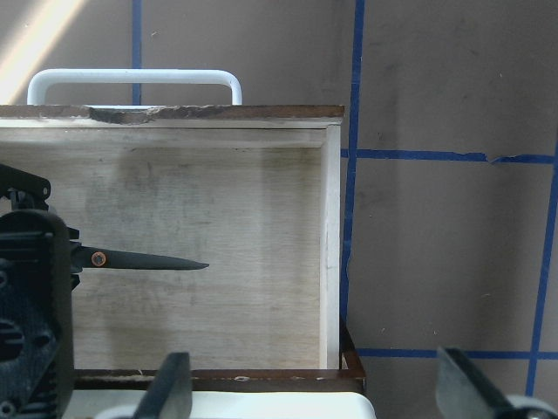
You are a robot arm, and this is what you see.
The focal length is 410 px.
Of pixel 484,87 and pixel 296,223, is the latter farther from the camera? No
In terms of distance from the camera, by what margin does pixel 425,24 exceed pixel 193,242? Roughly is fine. From the viewpoint, pixel 425,24 is farther than pixel 193,242 by approximately 9 centimetres.
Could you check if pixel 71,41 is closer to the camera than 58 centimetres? Yes
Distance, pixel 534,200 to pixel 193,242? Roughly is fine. A string stretched from pixel 534,200 to pixel 193,242 would measure 38 centimetres.
